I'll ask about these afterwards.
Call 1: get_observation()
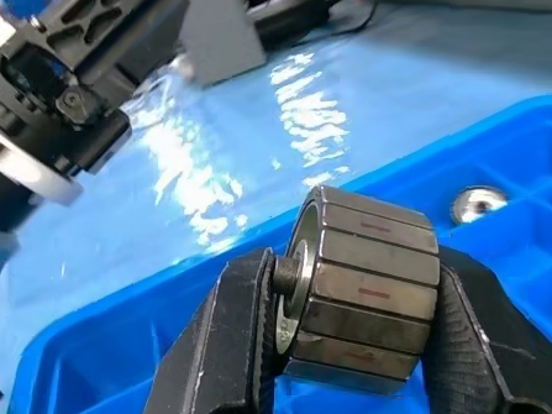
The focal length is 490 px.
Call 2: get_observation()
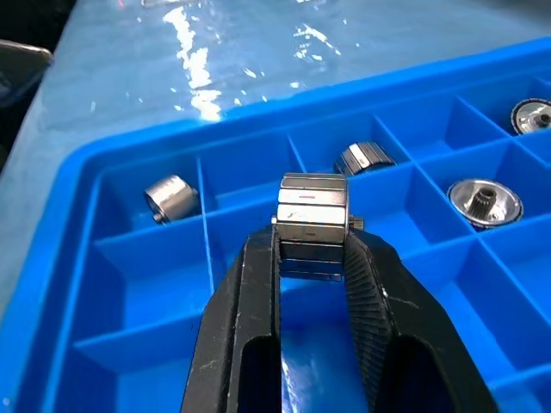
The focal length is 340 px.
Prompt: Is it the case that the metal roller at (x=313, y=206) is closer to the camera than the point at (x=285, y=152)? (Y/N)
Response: Y.

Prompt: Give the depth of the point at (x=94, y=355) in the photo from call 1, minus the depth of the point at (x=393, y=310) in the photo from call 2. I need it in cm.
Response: 19.9cm.

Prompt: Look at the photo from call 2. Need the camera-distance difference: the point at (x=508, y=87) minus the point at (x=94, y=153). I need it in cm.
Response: 2.9cm.

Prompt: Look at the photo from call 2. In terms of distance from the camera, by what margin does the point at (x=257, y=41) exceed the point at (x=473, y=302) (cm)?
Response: 25.5cm.

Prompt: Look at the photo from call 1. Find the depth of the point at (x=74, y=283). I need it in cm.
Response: 40.8cm.

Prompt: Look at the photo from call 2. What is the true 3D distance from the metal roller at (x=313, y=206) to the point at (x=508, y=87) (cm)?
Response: 16.5cm.

